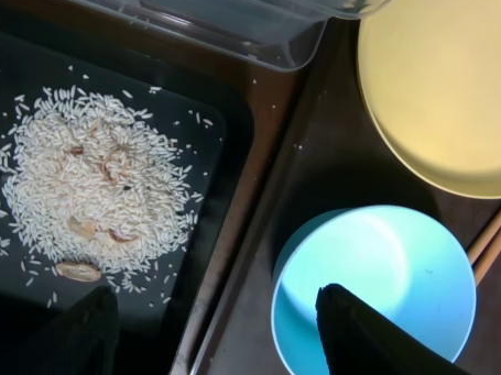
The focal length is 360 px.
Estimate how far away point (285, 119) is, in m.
0.23
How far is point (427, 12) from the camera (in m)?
0.23
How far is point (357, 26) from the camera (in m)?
0.22
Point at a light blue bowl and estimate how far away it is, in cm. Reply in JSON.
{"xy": [378, 249], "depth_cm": 24.2}
